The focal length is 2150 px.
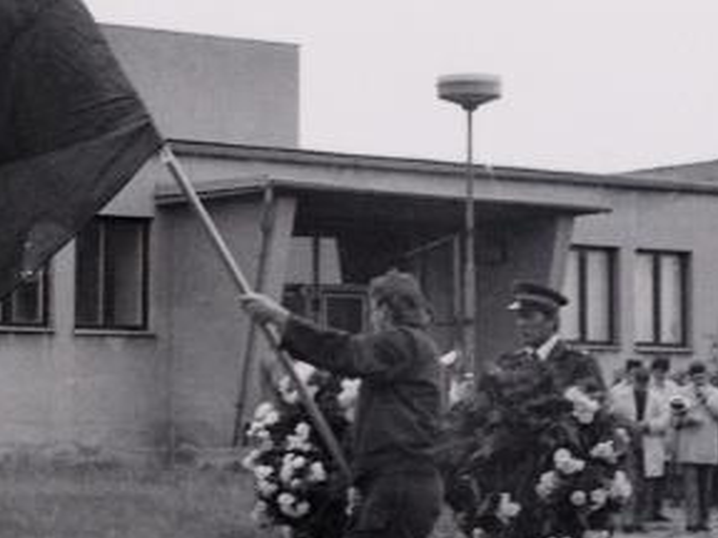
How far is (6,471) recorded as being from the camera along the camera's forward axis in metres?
26.2

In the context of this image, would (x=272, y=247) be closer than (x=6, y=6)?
No

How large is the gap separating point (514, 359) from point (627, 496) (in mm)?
924

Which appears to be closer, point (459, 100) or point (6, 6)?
point (6, 6)

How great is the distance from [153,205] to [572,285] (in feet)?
29.6

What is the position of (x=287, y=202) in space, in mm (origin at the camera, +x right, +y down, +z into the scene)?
(-999, -929, 30263)

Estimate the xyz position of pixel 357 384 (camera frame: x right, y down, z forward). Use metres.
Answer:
(-0.01, 0.59, 10.85)

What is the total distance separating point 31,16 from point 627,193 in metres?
30.3

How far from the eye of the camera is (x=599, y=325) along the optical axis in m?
38.3

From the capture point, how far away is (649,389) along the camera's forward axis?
81.2ft

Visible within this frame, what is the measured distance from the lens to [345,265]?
116 ft

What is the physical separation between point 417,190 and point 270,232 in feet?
12.1

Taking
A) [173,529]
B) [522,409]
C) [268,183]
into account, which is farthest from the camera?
[268,183]

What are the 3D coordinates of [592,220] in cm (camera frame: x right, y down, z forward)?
(412, -86, 3793)

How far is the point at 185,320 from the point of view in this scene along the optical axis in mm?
31516

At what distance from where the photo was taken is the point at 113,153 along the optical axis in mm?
8974

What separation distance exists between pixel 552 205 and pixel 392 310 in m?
23.8

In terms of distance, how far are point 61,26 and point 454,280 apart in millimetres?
25551

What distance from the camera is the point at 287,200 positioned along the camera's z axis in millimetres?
30248

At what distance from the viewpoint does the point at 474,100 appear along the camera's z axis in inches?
881

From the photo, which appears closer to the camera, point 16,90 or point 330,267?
point 16,90

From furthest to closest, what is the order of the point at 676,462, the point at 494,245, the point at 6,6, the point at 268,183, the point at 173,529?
the point at 494,245
the point at 268,183
the point at 676,462
the point at 173,529
the point at 6,6

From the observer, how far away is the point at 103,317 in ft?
103
